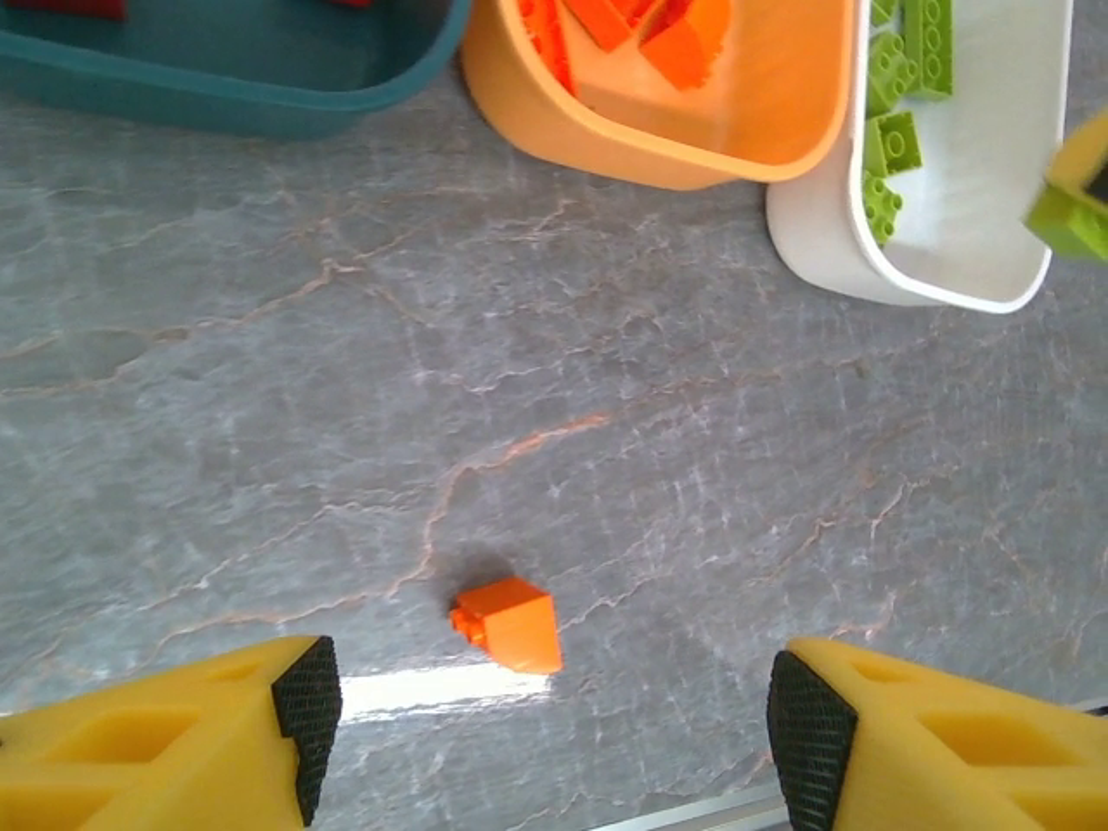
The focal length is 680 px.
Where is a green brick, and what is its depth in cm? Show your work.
Position in the image: (890, 151)
Edge pixels: (883, 116), (896, 174)
Apparent span = √((896 − 883)² + (174 − 116)²) = 59 px
Real span ≈ 3.1 cm
Depth = focal length × real span / apparent span = 680 × 3.1 / 59 = 35.7 cm
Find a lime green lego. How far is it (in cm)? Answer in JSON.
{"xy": [937, 85], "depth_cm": 40.1}
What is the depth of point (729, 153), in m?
0.322
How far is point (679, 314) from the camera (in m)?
0.331
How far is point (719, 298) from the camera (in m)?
0.341
